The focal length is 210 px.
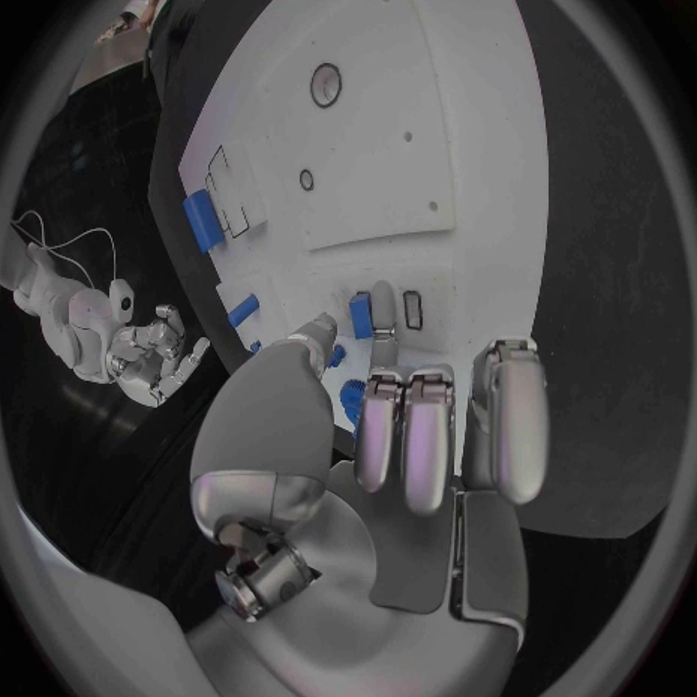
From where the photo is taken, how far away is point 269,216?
6.40 inches

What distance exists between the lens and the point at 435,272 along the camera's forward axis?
10.6 centimetres

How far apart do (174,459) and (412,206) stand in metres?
1.351

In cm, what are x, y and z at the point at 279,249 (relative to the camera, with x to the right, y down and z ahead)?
(-6.6, -7.5, 17.8)

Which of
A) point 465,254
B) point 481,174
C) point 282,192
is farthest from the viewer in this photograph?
point 282,192

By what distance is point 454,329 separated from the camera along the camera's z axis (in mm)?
125

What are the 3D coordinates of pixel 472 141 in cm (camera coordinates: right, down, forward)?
(5.8, -7.8, 6.5)

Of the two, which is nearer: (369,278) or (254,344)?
(369,278)

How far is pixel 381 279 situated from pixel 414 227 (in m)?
0.037

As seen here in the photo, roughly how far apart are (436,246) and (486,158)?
0.159 ft

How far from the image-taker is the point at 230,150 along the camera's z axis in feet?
0.401

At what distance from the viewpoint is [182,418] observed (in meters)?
0.981

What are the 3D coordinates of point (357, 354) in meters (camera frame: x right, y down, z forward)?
(0.009, 0.005, 0.197)

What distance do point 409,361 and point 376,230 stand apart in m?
0.089

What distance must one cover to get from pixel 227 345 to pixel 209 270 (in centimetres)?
20.8

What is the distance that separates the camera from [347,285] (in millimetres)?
147

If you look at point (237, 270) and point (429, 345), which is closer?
point (429, 345)

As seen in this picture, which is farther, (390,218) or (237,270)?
(237,270)

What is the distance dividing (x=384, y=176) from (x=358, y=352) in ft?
0.422

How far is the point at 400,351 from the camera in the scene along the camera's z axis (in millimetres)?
162

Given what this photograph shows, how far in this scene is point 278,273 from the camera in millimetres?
198

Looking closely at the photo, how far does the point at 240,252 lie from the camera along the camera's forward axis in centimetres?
21.5

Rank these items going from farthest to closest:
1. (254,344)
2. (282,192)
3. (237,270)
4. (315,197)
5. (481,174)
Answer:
(254,344)
(237,270)
(282,192)
(315,197)
(481,174)
